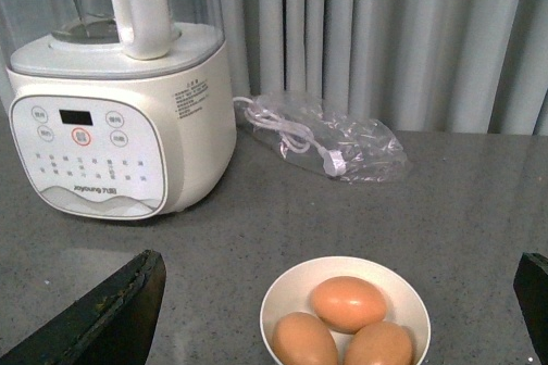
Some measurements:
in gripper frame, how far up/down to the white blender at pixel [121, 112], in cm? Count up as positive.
-7.6
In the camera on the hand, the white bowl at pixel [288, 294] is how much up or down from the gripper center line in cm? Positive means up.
-18.4
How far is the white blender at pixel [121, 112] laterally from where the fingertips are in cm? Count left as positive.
16.2
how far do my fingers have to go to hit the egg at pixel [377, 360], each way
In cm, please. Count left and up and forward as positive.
(-4.3, -17.7, 10.3)
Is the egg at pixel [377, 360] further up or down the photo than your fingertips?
down
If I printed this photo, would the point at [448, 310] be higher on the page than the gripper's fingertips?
no
